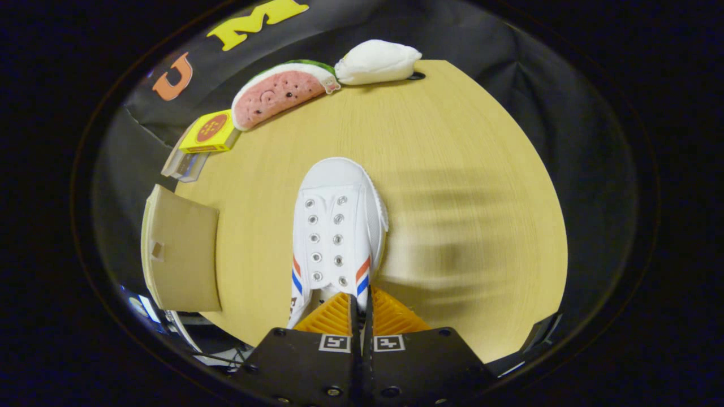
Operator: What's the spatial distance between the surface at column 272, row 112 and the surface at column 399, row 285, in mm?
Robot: Just about 504 mm.
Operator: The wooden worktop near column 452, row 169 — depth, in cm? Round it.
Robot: Estimated at 22 cm.
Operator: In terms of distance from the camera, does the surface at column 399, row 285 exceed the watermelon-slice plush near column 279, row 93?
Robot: Nope
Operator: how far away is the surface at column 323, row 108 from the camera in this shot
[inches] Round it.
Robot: About 13 in.
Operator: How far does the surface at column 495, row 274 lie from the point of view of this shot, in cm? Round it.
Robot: It's about 16 cm away.
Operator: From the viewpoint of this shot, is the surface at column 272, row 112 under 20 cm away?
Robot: Nope
